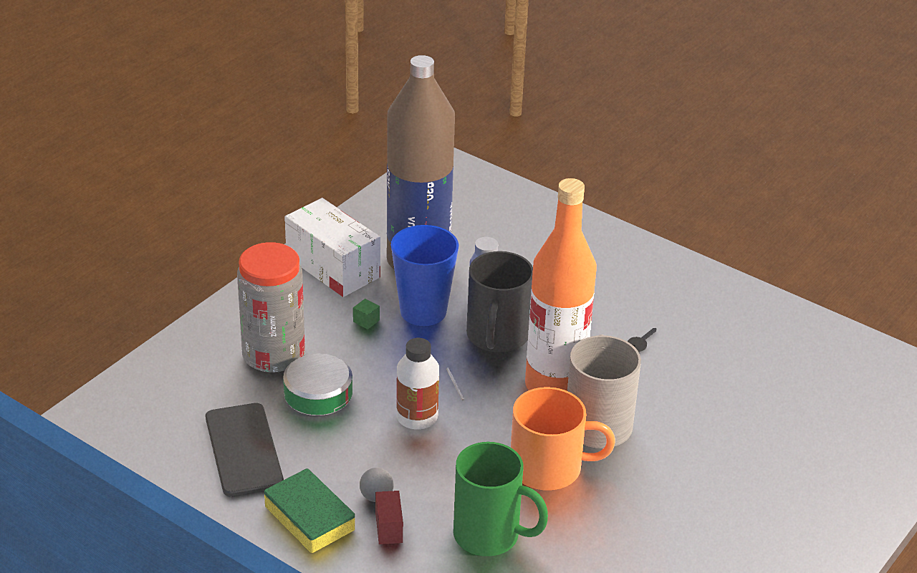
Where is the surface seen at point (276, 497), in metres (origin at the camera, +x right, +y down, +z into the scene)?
(-0.207, 0.241, 1.962)

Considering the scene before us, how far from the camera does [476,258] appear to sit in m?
2.207

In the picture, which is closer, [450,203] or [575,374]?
[575,374]

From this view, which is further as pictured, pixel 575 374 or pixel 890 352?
pixel 890 352

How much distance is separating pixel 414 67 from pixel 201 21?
7.365 feet

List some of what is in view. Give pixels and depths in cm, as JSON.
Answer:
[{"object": "ball", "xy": [375, 483], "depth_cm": 197.3}]

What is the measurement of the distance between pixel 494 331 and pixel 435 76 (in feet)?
6.621

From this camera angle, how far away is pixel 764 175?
3.836 m

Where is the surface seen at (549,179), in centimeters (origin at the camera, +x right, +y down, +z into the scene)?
(20.0, -23.7, 380.0)

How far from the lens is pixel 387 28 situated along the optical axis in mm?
4310

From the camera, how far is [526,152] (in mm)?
3881

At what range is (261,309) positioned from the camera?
82.86 inches

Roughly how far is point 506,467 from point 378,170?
6.359ft

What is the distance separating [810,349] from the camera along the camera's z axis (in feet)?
7.352

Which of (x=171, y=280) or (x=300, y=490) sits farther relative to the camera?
(x=171, y=280)

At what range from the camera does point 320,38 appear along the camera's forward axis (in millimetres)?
4261

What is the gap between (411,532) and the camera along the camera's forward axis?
77.23 inches

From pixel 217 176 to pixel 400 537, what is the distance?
1958 mm
